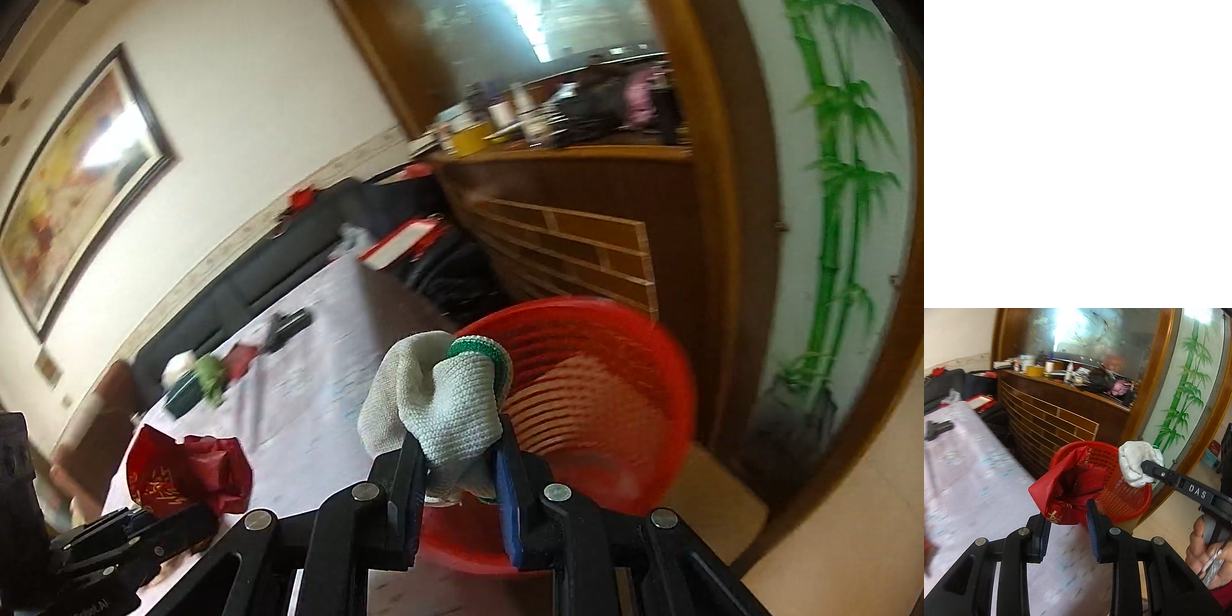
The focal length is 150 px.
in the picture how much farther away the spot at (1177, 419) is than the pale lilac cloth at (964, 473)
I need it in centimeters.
~24.2 centimeters.
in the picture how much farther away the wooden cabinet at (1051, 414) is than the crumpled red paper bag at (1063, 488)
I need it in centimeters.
~58.9 centimeters.
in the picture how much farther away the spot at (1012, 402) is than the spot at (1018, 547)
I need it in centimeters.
~81.0 centimeters.
